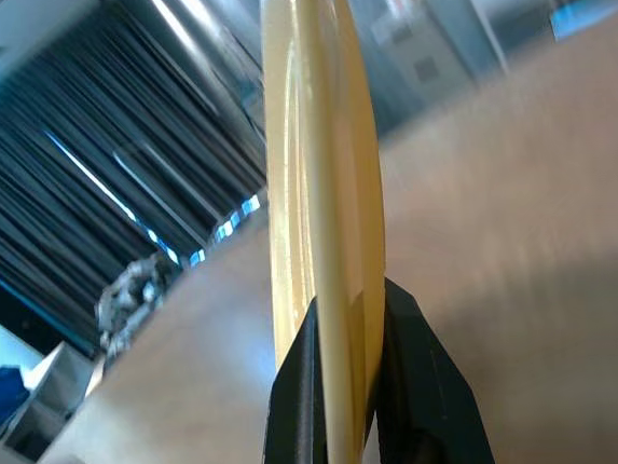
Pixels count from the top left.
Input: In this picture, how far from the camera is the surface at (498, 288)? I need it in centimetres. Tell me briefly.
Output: About 21.2 centimetres from the camera.
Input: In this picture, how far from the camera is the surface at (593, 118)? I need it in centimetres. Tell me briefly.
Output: About 27.1 centimetres from the camera.
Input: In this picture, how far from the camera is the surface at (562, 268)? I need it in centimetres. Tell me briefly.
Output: About 19.4 centimetres from the camera.
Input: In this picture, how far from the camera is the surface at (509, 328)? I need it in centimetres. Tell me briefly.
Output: About 18.7 centimetres from the camera.
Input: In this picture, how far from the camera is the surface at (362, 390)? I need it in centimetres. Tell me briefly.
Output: About 6.8 centimetres from the camera.
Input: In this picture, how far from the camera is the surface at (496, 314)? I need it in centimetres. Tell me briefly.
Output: About 19.9 centimetres from the camera.
